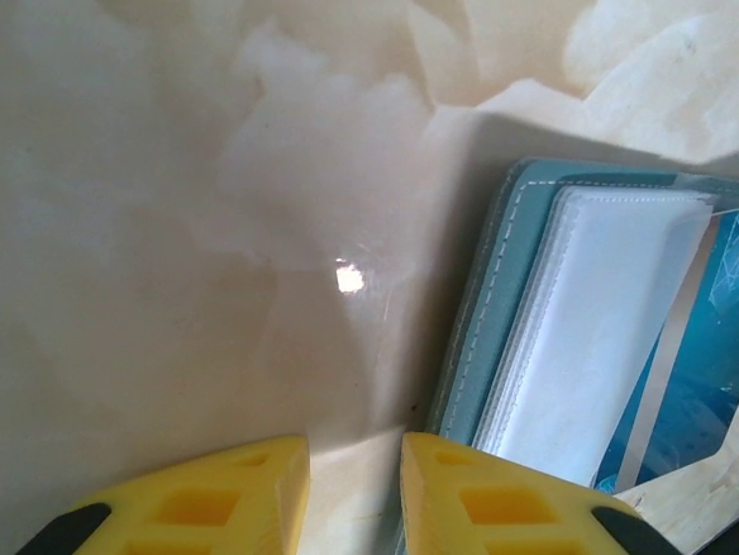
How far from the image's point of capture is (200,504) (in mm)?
71

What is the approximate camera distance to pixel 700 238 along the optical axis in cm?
11.2

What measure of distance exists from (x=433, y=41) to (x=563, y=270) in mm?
46

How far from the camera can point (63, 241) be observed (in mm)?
54

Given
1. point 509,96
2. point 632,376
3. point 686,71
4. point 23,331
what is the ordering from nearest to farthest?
point 23,331, point 509,96, point 686,71, point 632,376

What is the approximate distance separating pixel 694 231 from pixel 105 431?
119 millimetres

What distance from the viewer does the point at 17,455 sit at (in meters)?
0.062

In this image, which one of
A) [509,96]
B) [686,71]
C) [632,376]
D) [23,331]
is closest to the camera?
[23,331]

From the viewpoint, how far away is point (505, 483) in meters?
0.071

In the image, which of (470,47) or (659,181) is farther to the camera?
(659,181)

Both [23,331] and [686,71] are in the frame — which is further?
[686,71]

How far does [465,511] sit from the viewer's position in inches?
2.51

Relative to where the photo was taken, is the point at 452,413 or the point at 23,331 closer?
the point at 23,331

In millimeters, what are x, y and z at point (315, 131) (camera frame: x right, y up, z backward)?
(-7, 19, -65)

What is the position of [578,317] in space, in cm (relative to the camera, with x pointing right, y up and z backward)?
(4.1, -0.8, -10.0)

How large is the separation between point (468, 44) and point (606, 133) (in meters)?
0.041

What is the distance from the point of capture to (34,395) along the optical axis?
0.060m

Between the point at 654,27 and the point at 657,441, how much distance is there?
0.379 feet

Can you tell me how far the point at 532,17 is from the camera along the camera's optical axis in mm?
77

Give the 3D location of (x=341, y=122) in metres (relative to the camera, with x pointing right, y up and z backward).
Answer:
(-0.004, 0.021, -0.067)

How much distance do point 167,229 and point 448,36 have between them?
4.7 centimetres

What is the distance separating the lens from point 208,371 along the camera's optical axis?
0.237 feet
